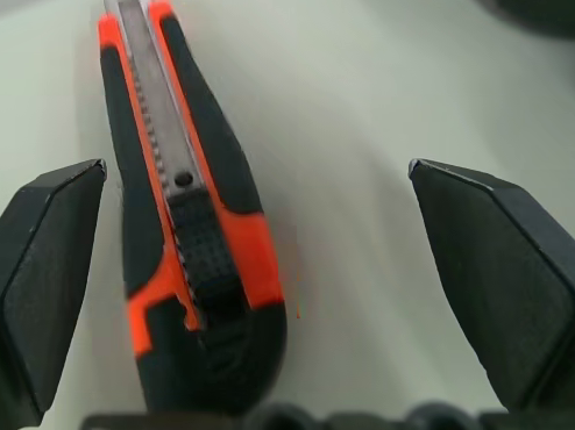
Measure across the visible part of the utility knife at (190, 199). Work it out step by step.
Physical span ≈ 3.5 cm
Edge pixels: (122, 207), (257, 193)
Span in the image = sqrt((257 - 122)^2 + (207 - 193)^2) = 136 px
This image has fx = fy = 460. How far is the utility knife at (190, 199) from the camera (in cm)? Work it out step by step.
Depth = focal length * physical span / span in the image = 460 * 3.5 / 136 = 11.8 cm
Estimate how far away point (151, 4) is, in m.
0.155
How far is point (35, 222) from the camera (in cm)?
6.8
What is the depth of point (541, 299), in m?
0.063
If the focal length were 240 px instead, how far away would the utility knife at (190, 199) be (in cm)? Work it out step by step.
Depth = focal length * physical span / span in the image = 240 * 3.5 / 136 = 6.2 cm
